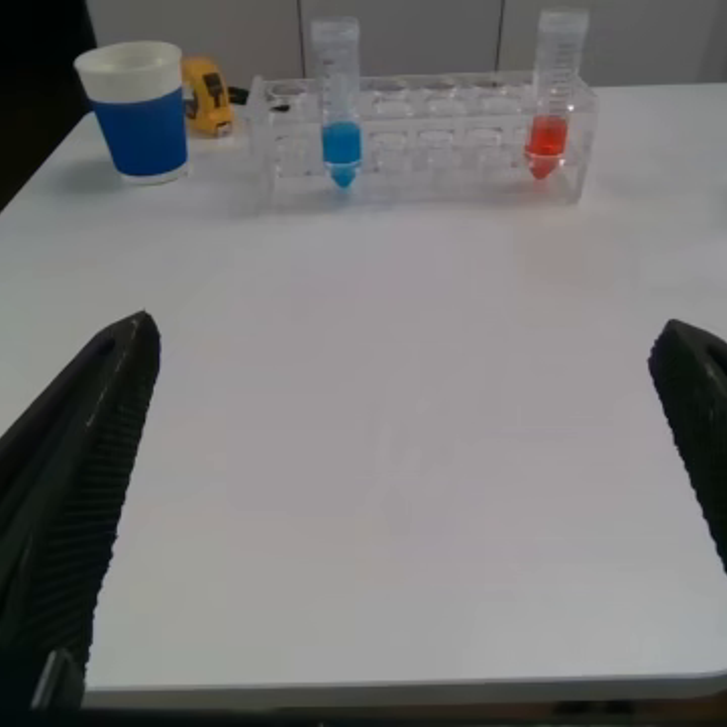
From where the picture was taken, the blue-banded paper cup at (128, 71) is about 0.459 meters away.
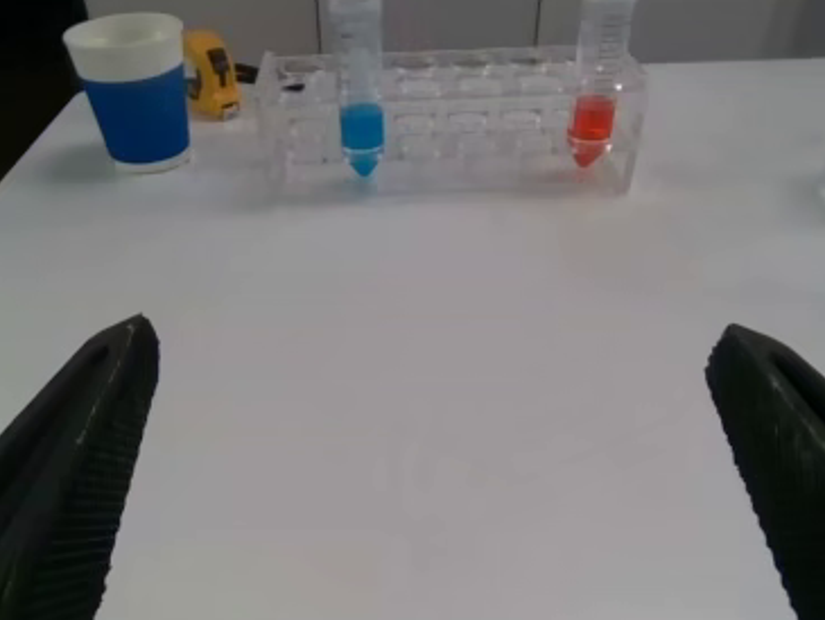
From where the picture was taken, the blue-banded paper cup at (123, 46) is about 0.459 meters away.
